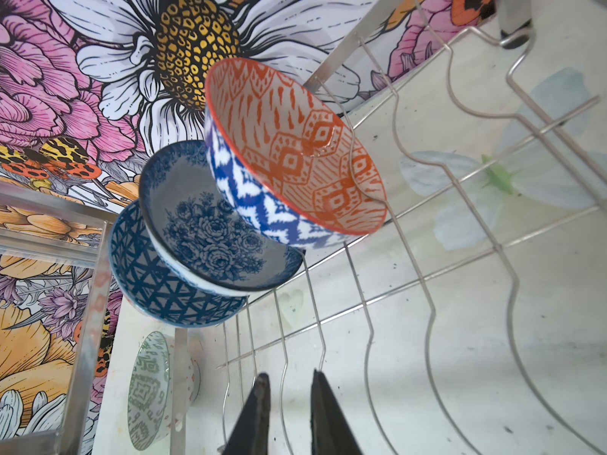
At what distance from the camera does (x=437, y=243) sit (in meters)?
0.18

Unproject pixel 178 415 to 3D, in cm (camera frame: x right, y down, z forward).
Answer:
(-9.5, 13.4, 18.1)

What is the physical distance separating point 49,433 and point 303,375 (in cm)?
17.4

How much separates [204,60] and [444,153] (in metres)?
0.22

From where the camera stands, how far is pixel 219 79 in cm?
12.6

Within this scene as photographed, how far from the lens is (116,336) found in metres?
0.58

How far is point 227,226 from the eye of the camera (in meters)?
0.22

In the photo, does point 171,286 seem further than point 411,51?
No

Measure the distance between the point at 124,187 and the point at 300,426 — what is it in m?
0.42

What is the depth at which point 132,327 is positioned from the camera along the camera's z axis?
518 millimetres

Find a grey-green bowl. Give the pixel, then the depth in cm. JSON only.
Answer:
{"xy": [148, 389], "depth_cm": 32.1}

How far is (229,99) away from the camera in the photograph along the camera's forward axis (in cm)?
13.7

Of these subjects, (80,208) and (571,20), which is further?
(80,208)

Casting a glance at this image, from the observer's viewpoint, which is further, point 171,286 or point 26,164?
point 26,164

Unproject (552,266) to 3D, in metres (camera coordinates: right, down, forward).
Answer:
(0.131, 0.020, 0.142)

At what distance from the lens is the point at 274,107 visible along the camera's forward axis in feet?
0.55

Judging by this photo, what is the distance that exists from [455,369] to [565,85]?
0.555 ft

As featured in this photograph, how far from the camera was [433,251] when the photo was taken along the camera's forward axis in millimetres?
181
